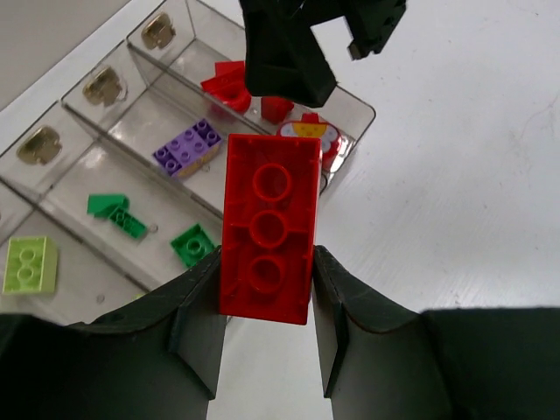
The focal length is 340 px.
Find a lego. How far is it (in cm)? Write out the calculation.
Location: (273, 172)
Edge pixels: (263, 319), (275, 135)
Size in pixels = √((275 - 263)² + (319 - 135)²) = 184 px
Physical size ≈ 6.6 cm
Depth = focal length × physical size / size in pixels = 340 × 6.6 / 184 = 12.2 cm
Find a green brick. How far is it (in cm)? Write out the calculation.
Location: (193, 244)
Edge pixels: (178, 256), (206, 235)
Size in pixels = √((206 - 178)² + (256 - 235)²) = 35 px
Physical size ≈ 3.0 cm
Depth = focal length × physical size / size in pixels = 340 × 3.0 / 35 = 29.1 cm
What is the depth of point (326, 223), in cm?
33.8
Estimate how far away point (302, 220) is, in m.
0.123
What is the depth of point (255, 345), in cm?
30.5
